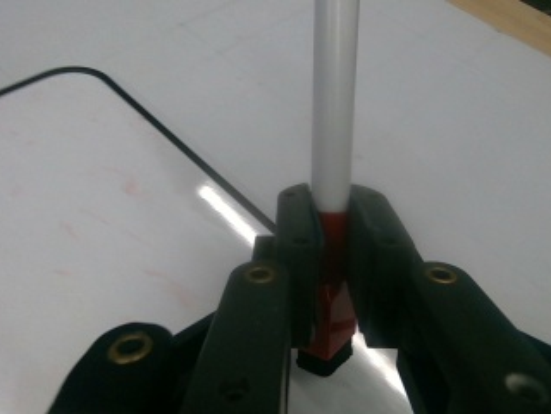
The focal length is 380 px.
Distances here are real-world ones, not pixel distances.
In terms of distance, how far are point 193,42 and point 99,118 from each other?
6.8 cm

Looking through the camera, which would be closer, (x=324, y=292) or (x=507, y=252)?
(x=324, y=292)

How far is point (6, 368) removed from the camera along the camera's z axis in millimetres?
105

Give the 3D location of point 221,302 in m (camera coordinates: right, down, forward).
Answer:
(-0.009, 0.017, 0.066)

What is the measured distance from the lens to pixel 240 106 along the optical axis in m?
0.172

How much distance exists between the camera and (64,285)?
0.119 m

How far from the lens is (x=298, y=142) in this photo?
6.40 inches

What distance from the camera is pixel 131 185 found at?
14.1 cm

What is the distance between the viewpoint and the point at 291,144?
0.531 ft

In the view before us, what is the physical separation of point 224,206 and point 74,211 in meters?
0.051

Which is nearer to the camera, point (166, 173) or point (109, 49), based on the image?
point (166, 173)

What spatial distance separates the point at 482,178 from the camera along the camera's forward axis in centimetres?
16.0

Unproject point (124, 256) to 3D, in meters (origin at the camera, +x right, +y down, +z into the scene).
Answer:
(-0.049, 0.016, 0.126)

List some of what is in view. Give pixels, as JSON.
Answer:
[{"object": "marker", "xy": [334, 130]}]

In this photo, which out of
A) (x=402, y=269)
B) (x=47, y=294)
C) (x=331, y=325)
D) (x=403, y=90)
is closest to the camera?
(x=402, y=269)

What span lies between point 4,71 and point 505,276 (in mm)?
226

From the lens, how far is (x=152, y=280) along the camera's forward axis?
122mm

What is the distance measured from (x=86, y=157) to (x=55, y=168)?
11 millimetres
